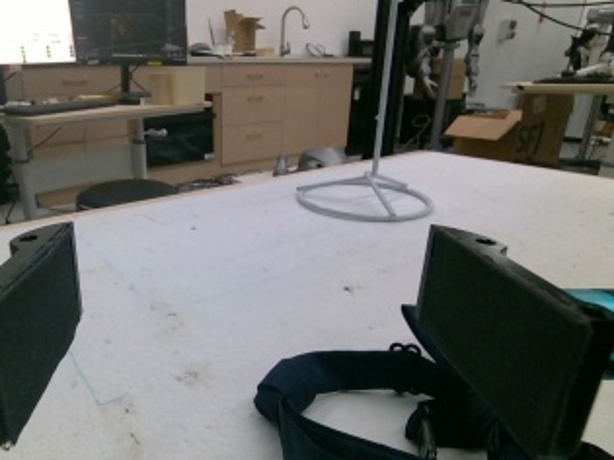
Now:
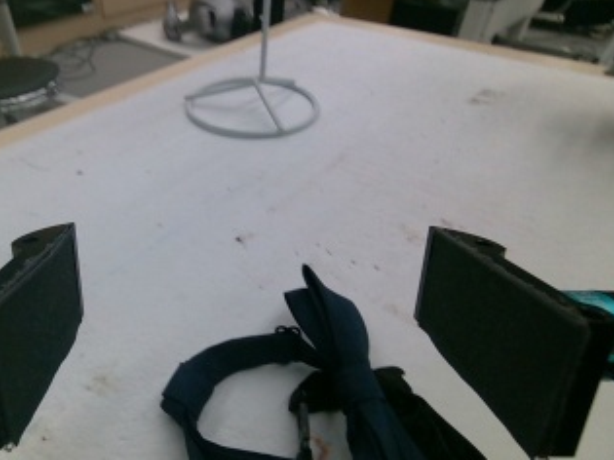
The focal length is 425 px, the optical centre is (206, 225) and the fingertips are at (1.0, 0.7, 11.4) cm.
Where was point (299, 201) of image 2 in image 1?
[413, 268]
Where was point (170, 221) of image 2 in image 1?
[276, 268]
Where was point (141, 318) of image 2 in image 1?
[240, 333]
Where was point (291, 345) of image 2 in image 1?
[409, 367]
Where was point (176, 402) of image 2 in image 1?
[273, 391]
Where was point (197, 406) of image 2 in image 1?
[298, 404]
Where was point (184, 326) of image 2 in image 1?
[284, 346]
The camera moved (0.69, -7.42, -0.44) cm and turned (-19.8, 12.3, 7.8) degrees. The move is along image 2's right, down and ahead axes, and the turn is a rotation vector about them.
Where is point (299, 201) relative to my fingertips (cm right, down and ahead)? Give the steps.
Match in image 1: (413, 268)
Lens distortion: small
Corrected for the turn = (413, 268) rotated by (19.8, -12.3, -7.8) degrees = (308, 99)
Shift in y = 99 - 201 = -102 px
Pixels from centre = 99 - 225 = -126 px
Depth = (focal length × move down - pixels from centre × move ahead) / shift = (425 × (-7.42) - (-126) × (-0.44)) / (-102) = (-3153.5 - 55.44) / (-102) = -3208.94 / (-102) = 31.5 cm
Right of the camera = (x - centre x) × depth / focal length = (299 - 206) × 31.5 / 425 = 6.9 cm
Down from the camera = (y - centre y) × depth / focal length = (201 - 225) × 31.5 / 425 = -1.8 cm
Offset = (right, down, depth) - fingertips = (6.9, -1.8, 31.5) - (1.0, 0.7, 11.4) = (5.9, -2.5, 20.1) cm
Between the fingers? no
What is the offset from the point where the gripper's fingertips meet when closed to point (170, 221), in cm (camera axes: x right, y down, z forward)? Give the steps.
Match in image 1: (276, 268)
Lens distortion: small
Corrected for the turn = (276, 268) rotated by (19.8, -12.3, -7.8) degrees = (179, 115)
Shift in y = 115 - 221 = -106 px
Pixels from centre = 115 - 225 = -110 px
Depth = (focal length × move down - pixels from centre × move ahead) / shift = (425 × (-7.42) - (-110) × (-0.44)) / (-106) = (-3153.5 - 48.4) / (-106) = -3201.9 / (-106) = 30.2 cm
Right of the camera = (x - centre x) × depth / focal length = (170 - 206) × 30.2 / 425 = -2.6 cm
Down from the camera = (y - centre y) × depth / focal length = (221 - 225) × 30.2 / 425 = -0.3 cm
Offset = (right, down, depth) - fingertips = (-2.6, -0.3, 30.2) - (1.0, 0.7, 11.4) = (-3.6, -1.0, 18.8) cm
Between the fingers? no
